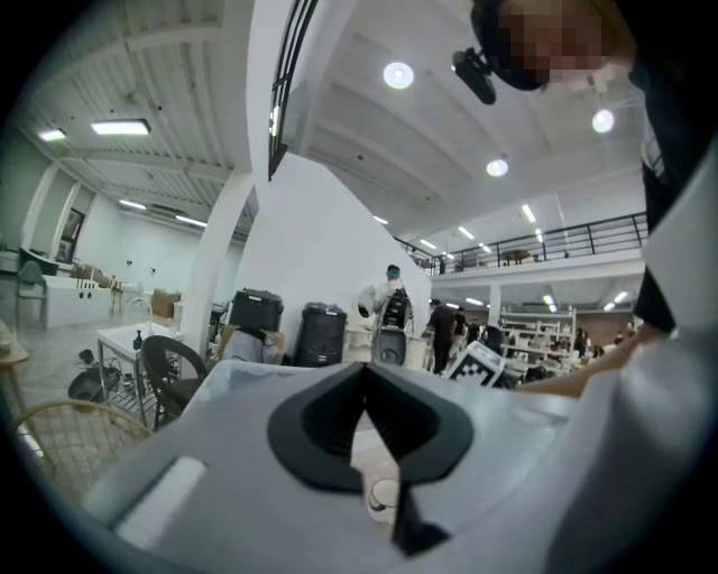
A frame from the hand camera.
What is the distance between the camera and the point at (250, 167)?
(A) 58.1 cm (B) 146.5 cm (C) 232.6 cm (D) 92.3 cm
(B) 146.5 cm
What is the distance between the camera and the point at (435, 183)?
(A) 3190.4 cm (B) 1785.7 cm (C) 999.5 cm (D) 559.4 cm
(D) 559.4 cm
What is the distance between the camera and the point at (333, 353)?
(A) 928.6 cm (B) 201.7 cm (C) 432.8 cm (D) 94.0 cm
(B) 201.7 cm
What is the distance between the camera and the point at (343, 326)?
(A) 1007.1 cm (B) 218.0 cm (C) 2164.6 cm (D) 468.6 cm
(B) 218.0 cm
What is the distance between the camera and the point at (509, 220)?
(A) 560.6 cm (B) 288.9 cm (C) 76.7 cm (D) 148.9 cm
(A) 560.6 cm
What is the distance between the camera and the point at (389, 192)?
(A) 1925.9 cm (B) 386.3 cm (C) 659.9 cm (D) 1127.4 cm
(C) 659.9 cm
